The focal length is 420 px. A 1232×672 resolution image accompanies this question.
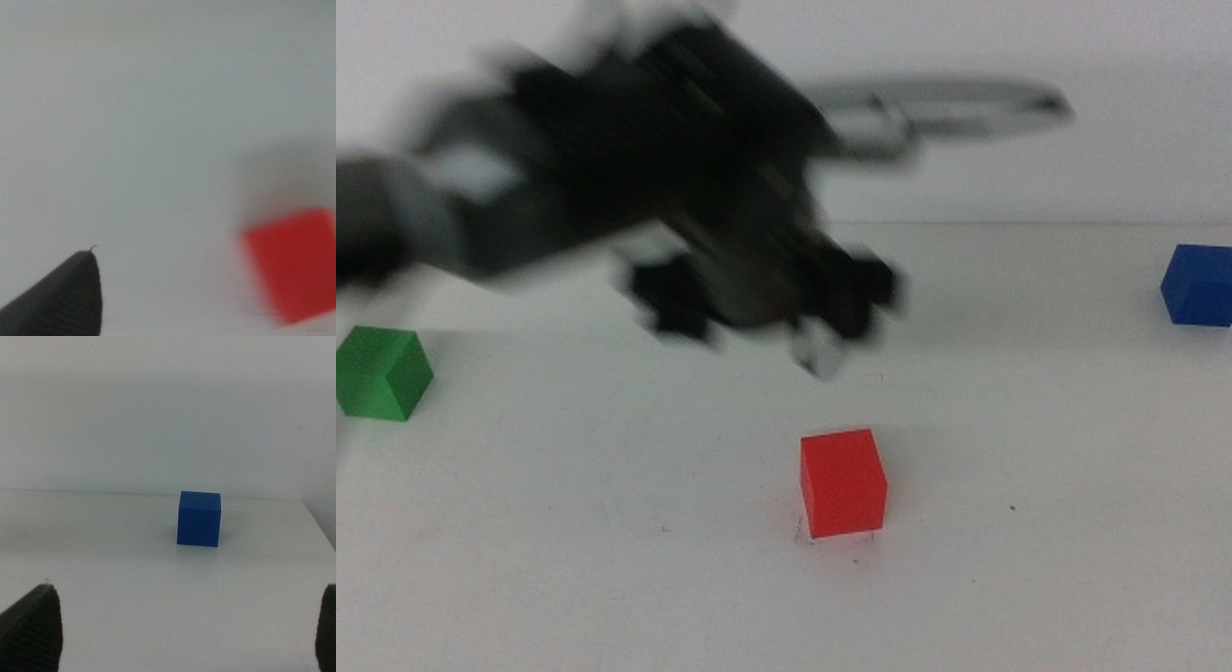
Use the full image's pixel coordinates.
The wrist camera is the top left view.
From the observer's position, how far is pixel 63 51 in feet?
0.957

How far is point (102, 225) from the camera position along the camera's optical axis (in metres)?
0.280

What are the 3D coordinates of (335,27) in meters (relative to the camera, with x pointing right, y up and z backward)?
(0.112, 0.094, -0.273)

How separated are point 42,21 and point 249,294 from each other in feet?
0.735

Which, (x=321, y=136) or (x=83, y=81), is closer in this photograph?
(x=321, y=136)

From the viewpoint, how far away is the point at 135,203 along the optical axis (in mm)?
278

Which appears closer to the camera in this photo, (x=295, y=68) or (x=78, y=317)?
(x=78, y=317)

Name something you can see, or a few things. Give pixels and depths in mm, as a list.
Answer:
- red cube [301, 264]: 233 mm

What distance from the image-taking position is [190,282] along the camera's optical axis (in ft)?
0.883

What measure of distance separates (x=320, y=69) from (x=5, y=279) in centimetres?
24.5

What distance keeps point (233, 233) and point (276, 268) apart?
4.1cm

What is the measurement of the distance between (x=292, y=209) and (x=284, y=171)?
0.083ft

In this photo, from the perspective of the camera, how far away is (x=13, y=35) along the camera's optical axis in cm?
29.6

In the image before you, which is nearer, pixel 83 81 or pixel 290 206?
pixel 290 206

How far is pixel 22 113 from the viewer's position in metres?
0.292

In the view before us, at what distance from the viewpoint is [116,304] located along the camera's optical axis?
0.274m

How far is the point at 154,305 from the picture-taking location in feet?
0.890

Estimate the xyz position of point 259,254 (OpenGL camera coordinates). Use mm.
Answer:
(52, -50, -239)
